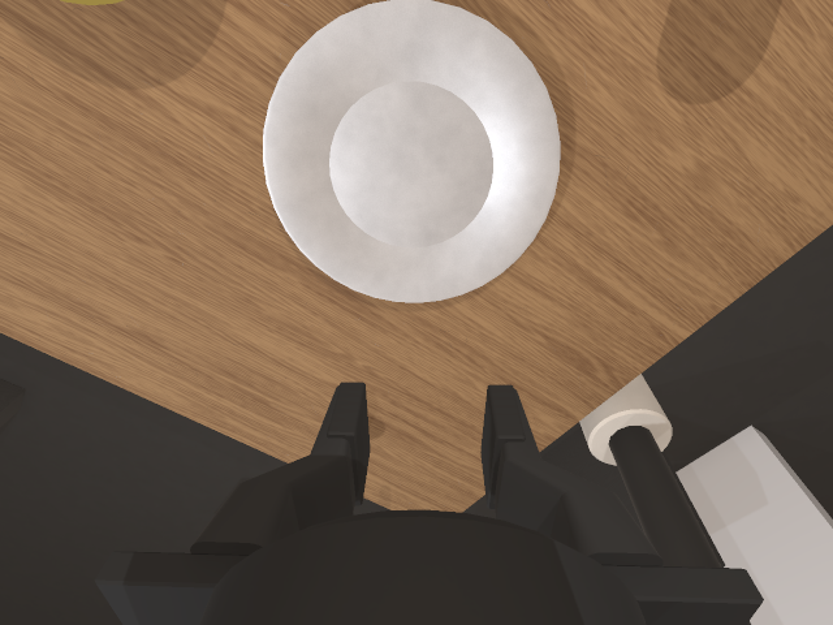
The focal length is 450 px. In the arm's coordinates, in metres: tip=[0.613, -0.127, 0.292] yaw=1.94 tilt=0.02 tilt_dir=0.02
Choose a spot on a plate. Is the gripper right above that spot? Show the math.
Plate: at (411, 150)
Where the gripper would land: (432, 163)
Offset right in the picture ≈ -0.016 m
Offset up in the picture ≈ 0.009 m
Picture right, in the arm's axes = (cos(yaw), sin(yaw)) = (cos(1.94), sin(1.94)) = (-0.361, 0.933)
Picture up, in the arm's axes = (-sin(yaw), cos(yaw)) = (-0.933, -0.361)
Move = offset right × picture right + offset up × picture up = -0.016 × (-0.361, 0.933) + 0.009 × (-0.933, -0.361) = (-0.003, -0.018) m
Goal = tip + move = (0.613, -0.127) + (-0.003, -0.018) = (0.610, -0.145) m
Distance to move = √((-0.003)² + (-0.018)²) = 0.018 m
Lined up (within 0.02 m)? 0.018 < 0.02, so yes
